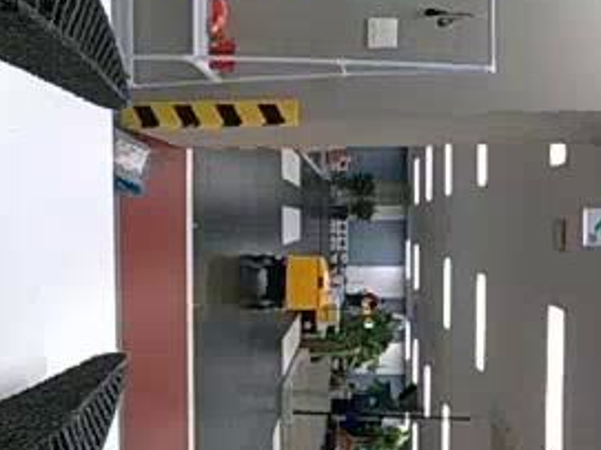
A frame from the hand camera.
- Report the depth value at the spot at pixel (154, 353). Tell me briefly.
- Somewhere near 8.3 ft.
- Depth to the spot at pixel (331, 318), please. Tell me briefly.
- Depth: 28.1 ft.
- How far apart are the spot at pixel (169, 225) and the spot at pixel (298, 251) in real space, point to point? Tell me briefly.
- Straight line: 18.0 ft.
- Checking: how far is the spot at pixel (169, 225) from my camera right now? Answer in a sentence.
- I'd estimate 9.1 ft.
- Depth ordering question: the spot at pixel (298, 251) in front of the spot at pixel (176, 45) relative to the camera? Return a boolean.
- False
